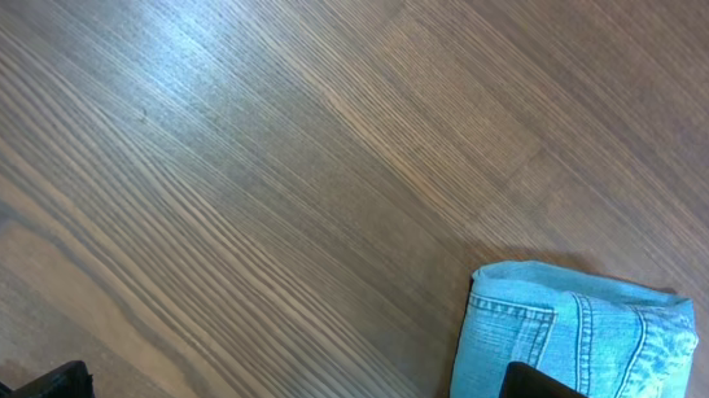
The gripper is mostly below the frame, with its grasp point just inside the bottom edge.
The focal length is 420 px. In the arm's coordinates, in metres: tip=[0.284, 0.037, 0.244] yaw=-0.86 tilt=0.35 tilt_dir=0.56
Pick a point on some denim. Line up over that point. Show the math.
Denim: pixel (598, 329)
Where the gripper would land: (282, 240)
Error right in the picture ~ 0.240 m
Error up in the picture ~ -0.061 m
Picture right, in the arm's axes = (cos(yaw), sin(yaw)) = (cos(-0.86), sin(-0.86)) = (0.652, -0.758)
Picture up, in the arm's axes = (-sin(yaw), cos(yaw)) = (0.758, 0.652)
Move = error right * picture right + error up * picture up = 0.240 * (0.652, -0.758) + (-0.061) * (0.758, 0.652) = (0.110, -0.222) m
Target = tip + move = (0.284, 0.037) + (0.110, -0.222) = (0.394, -0.185) m
Distance to move = sqrt(0.110**2 + (-0.222)**2) = 0.248 m
Lined up to begin with (within 0.02 m)? 0.248 >= 0.02, so no
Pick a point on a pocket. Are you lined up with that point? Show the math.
Pocket: pixel (504, 335)
Where the gripper would land: (282, 240)
Error right in the picture ~ 0.175 m
Error up in the picture ~ -0.070 m
Picture right, in the arm's axes = (cos(yaw), sin(yaw)) = (cos(-0.86), sin(-0.86)) = (0.652, -0.758)
Picture up, in the arm's axes = (-sin(yaw), cos(yaw)) = (0.758, 0.652)
Move = error right * picture right + error up * picture up = 0.175 * (0.652, -0.758) + (-0.070) * (0.758, 0.652) = (0.061, -0.178) m
Target = tip + move = (0.284, 0.037) + (0.061, -0.178) = (0.345, -0.141) m
Distance to move = sqrt(0.061**2 + (-0.178)**2) = 0.188 m
Lined up (within 0.02 m)? 0.188 >= 0.02, so no
